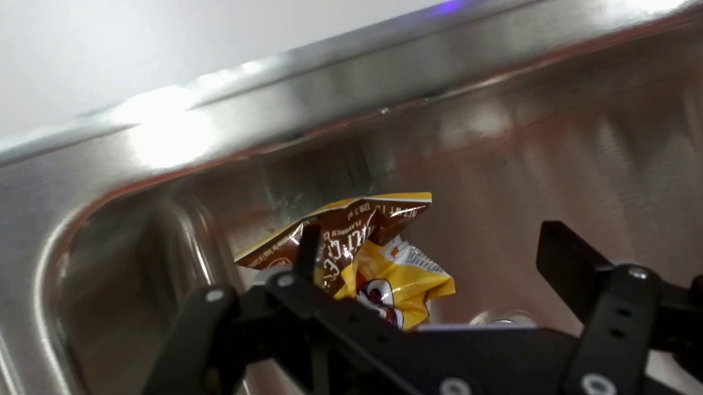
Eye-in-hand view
the spot at pixel x=663, y=83 depth estimate (inches)	10.7
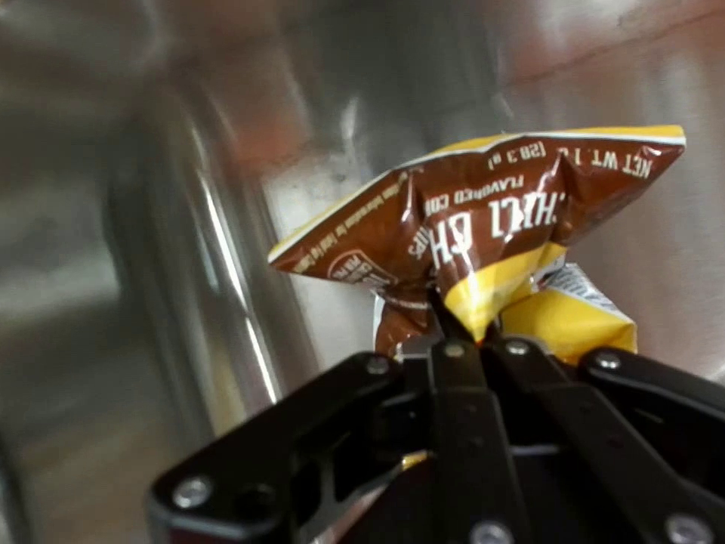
the partly hidden snack packet at x=492, y=196 depth estimate (inches)	5.5
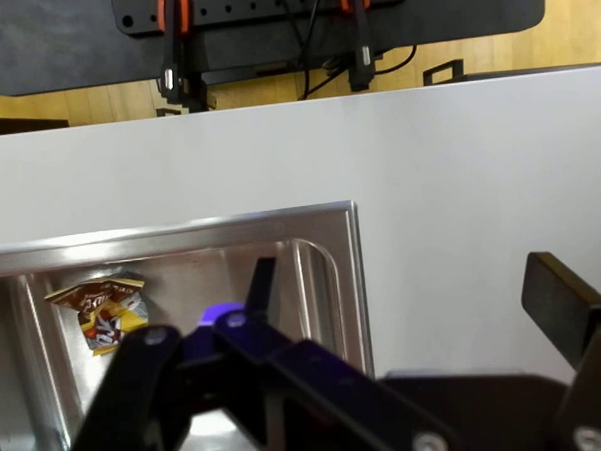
the packet at x=105, y=312 depth estimate (inches)	23.2
